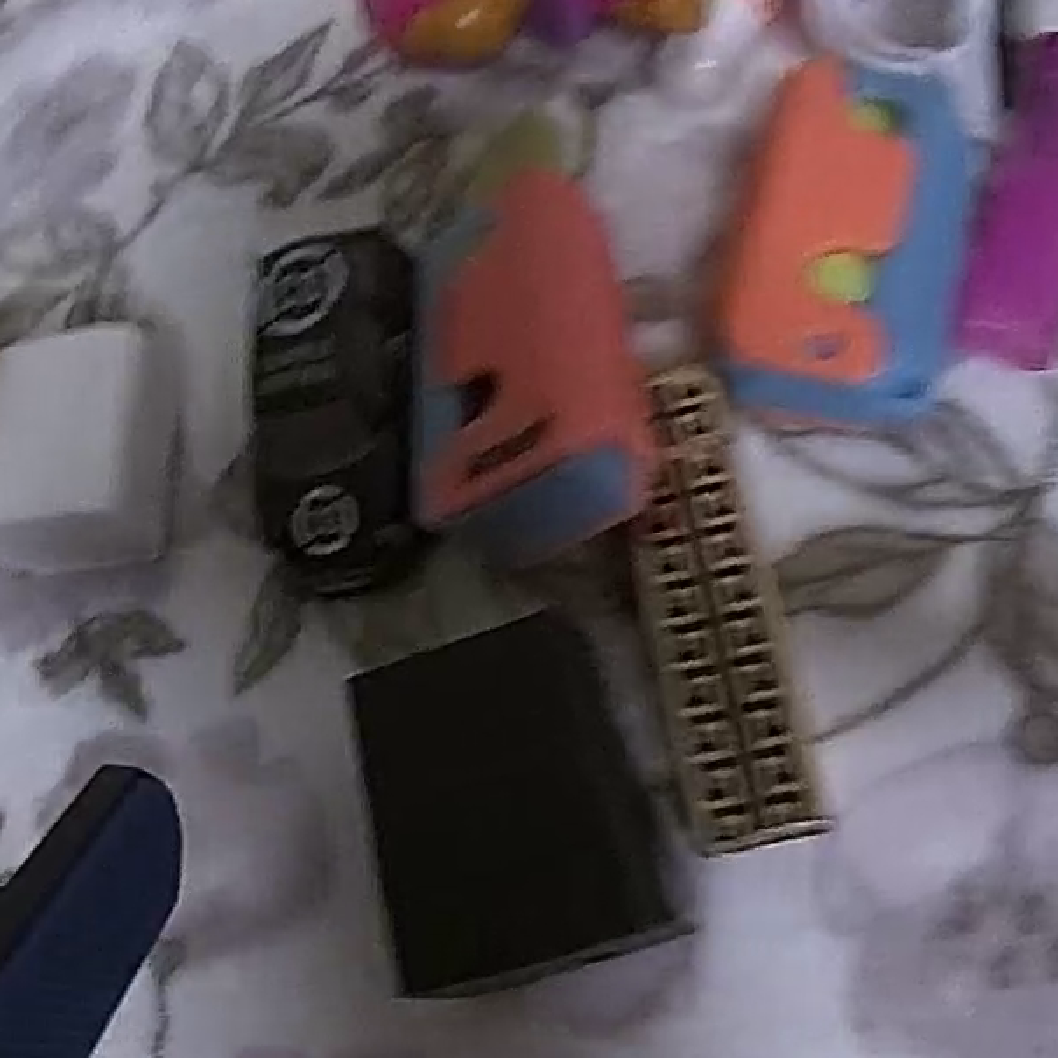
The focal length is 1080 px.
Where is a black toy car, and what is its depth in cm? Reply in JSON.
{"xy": [337, 433], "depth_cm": 18.2}
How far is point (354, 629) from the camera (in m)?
0.189
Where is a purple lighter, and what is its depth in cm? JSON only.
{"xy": [1037, 205], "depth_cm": 18.8}
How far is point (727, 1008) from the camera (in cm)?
15.1
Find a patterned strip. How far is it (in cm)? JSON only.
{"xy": [726, 617], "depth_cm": 16.3}
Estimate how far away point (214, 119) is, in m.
0.252
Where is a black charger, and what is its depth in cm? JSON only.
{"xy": [512, 831], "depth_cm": 14.2}
